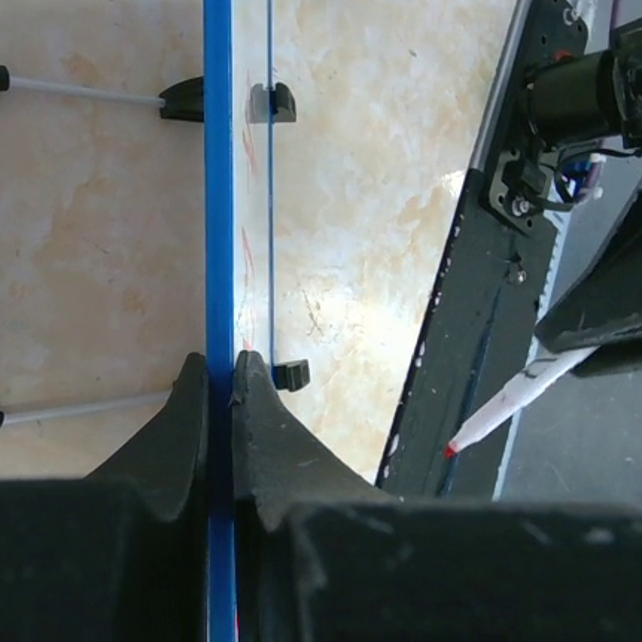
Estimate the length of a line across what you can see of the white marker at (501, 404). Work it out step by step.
Real span ≈ 5.6 cm
Opposite edges: (446, 449), (570, 350)
Apparent span = sqrt((570 - 446)^2 + (449 - 350)^2) = 159 px
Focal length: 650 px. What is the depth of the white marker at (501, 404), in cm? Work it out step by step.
Distance from the camera = focal length * real span / apparent span = 650 * 5.6 / 159 = 22.9 cm
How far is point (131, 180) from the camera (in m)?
0.322
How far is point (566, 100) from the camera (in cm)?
45.6
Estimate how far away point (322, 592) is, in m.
0.031
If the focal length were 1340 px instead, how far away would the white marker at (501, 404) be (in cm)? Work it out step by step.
Distance from the camera = focal length * real span / apparent span = 1340 * 5.6 / 159 = 47.2 cm
